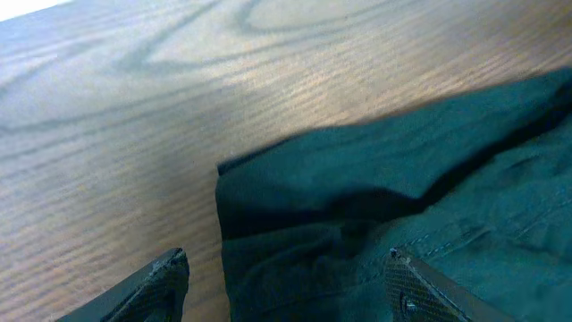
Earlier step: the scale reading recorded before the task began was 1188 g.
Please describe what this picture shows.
A dark teal piece of fabric lies partly folded on a wooden surface with visible grain, with two dark gripper fingertips at the bottom edge of the view.
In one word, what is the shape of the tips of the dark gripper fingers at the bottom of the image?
Rounded
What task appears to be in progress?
The gripper appears to be handling or folding a piece of cloth.
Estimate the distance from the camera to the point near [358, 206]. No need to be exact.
The range from the camera to the point near [358, 206] is 17 cm.
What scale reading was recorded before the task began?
The recorded scale reading was 1188 g.
